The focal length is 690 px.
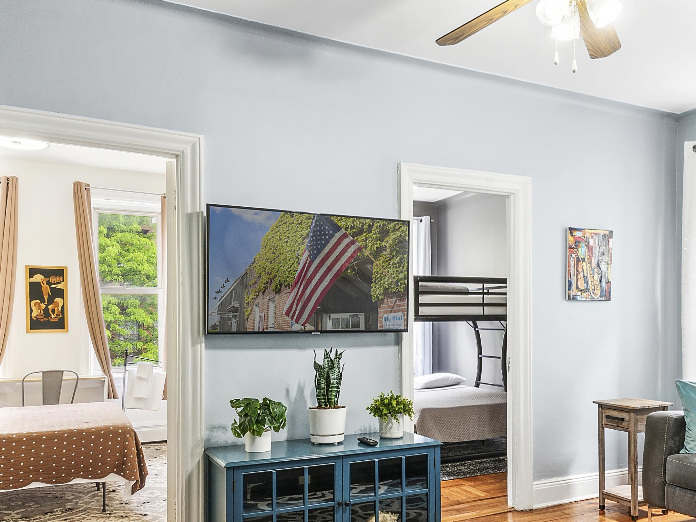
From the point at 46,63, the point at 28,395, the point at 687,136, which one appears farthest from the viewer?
the point at 28,395

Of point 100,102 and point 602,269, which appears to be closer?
point 100,102

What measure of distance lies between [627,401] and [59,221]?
5.46 meters

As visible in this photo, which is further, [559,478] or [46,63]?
[559,478]

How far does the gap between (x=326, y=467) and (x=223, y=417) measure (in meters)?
0.62

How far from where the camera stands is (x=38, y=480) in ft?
13.7

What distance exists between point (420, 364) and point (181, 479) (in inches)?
191

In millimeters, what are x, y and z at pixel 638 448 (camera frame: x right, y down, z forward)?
(2089, 1342, 4649)

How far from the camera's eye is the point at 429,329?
799 centimetres

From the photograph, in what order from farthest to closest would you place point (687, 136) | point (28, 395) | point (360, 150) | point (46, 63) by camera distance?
point (28, 395), point (687, 136), point (360, 150), point (46, 63)

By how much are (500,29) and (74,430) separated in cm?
338

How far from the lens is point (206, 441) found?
345 cm

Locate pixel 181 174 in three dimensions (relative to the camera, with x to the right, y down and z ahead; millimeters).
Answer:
(-797, -407, 3568)

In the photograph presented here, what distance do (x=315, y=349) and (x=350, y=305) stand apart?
30 cm

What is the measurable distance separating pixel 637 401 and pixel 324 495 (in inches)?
88.4

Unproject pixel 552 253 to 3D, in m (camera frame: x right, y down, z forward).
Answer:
(1.37, -0.05, 4.50)

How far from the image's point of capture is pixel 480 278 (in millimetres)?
6392

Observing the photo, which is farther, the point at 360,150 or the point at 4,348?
the point at 4,348

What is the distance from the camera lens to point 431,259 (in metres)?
8.14

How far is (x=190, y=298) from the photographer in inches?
139

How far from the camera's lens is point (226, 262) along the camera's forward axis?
3.50 m

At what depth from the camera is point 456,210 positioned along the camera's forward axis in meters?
7.90

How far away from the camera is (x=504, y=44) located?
12.7 feet
